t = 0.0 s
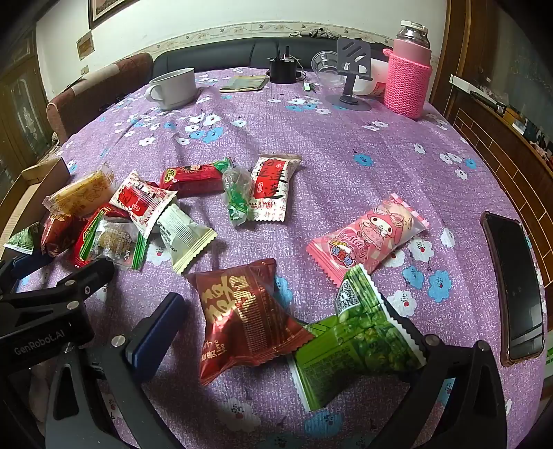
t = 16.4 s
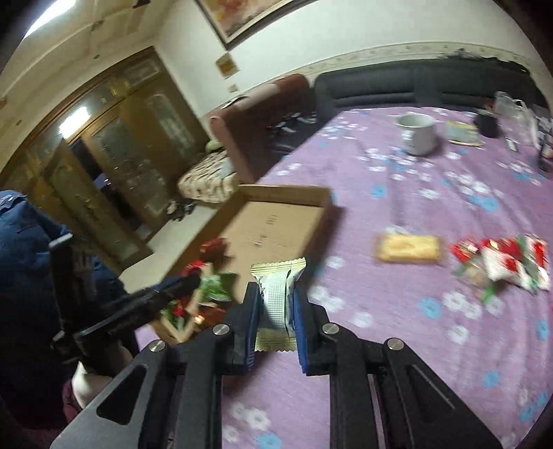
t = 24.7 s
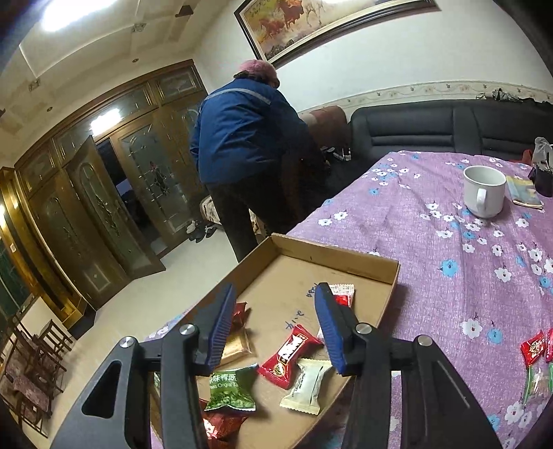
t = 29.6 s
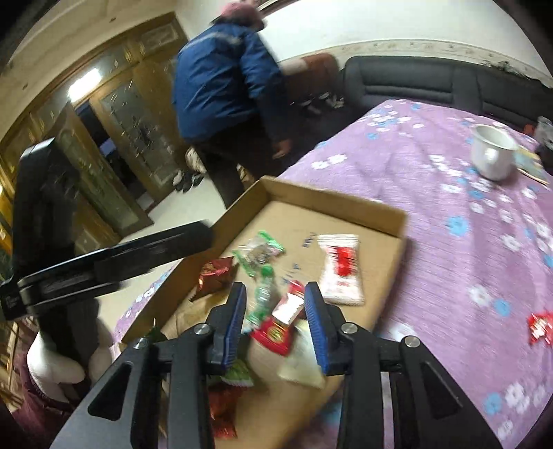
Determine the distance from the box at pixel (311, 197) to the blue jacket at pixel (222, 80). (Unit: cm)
73.7 centimeters

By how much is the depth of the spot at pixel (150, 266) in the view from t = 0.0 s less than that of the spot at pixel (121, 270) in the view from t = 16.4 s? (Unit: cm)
231.6 centimeters

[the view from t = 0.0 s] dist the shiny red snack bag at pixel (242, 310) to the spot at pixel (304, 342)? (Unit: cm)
3.2 centimeters

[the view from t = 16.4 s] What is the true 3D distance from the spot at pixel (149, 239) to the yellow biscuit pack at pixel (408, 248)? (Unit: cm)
324.8 centimeters

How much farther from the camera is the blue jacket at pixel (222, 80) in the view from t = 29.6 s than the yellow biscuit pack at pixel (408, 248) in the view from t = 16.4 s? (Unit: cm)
45.0 centimeters

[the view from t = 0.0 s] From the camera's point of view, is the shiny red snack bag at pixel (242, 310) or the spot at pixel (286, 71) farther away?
the spot at pixel (286, 71)

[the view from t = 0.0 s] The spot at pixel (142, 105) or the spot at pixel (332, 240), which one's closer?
the spot at pixel (332, 240)

